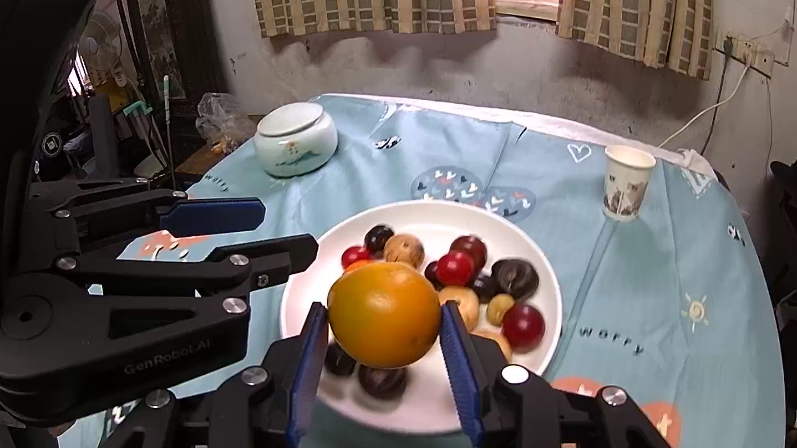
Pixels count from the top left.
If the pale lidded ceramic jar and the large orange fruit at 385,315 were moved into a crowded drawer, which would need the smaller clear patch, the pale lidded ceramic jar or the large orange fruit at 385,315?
the large orange fruit
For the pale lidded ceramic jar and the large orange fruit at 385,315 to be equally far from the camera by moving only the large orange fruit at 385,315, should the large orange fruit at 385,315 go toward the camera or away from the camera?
away from the camera
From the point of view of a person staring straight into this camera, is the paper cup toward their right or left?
left
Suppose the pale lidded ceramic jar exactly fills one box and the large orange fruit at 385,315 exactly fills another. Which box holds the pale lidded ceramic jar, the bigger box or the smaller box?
the bigger box
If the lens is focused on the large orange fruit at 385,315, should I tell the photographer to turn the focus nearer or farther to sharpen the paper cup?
farther
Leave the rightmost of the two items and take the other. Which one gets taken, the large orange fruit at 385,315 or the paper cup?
the large orange fruit
